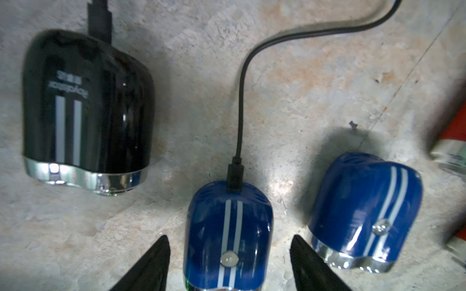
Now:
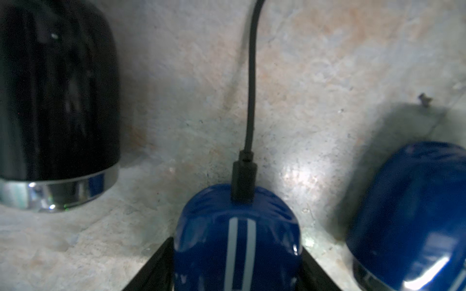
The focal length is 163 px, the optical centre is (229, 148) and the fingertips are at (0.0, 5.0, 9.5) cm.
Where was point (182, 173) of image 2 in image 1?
[191, 173]
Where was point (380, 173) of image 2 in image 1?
[327, 173]
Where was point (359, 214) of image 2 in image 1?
[315, 203]
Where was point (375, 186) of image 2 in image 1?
[323, 181]
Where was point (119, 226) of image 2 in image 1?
[139, 214]
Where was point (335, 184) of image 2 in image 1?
[299, 181]
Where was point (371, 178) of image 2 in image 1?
[323, 177]
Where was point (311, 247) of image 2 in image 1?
[285, 230]
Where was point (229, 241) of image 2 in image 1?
[225, 215]
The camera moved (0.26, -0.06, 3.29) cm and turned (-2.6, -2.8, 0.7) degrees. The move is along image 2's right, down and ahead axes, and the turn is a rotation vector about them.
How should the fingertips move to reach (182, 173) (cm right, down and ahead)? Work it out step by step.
Match in image 1: (191, 173)
Lens distortion: small
Corrected for the turn = (191, 173) rotated by (2.6, 2.8, -0.7) degrees = (200, 166)
Disparity in x = 200 - 182 = 18 px
Pixels from centre = 200 - 229 = -29 px
Depth = (focal length * move right - pixels from centre * move ahead) / disparity = (163 * 0.26 - (-29) * 3.29) / 18 = (42.38 - (-95.41)) / 18 = 137.79 / 18 = 7.7 cm
Right of the camera = (x - centre x) * depth / focal length = (182 - 229) * 7.7 / 163 = -2.2 cm
Down from the camera = (y - centre y) * depth / focal length = (173 - 148) * 7.7 / 163 = 1.2 cm
Offset = (right, down, depth) - fingertips = (-2.2, 1.2, 7.7) - (0.0, 5.0, 9.5) = (-2.2, -3.8, -1.8) cm
Between the fingers? no
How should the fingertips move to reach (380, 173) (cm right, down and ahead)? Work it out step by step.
Match in image 1: (327, 173)
Lens distortion: small
Corrected for the turn = (327, 173) rotated by (2.6, 2.8, -0.7) degrees = (338, 165)
Disparity in x = 338 - 380 = -42 px
Pixels from centre = 338 - 229 = 109 px
Depth = (focal length * move right - pixels from centre * move ahead) / disparity = (163 * 0.26 - 109 * 3.29) / (-42) = (42.38 - 358.61) / (-42) = -316.23 / (-42) = 7.5 cm
Right of the camera = (x - centre x) * depth / focal length = (380 - 229) * 7.5 / 163 = 6.9 cm
Down from the camera = (y - centre y) * depth / focal length = (173 - 148) * 7.5 / 163 = 1.2 cm
Offset = (right, down, depth) - fingertips = (6.9, 1.2, 7.5) - (0.0, 5.0, 9.5) = (6.9, -3.8, -2.0) cm
Between the fingers? no
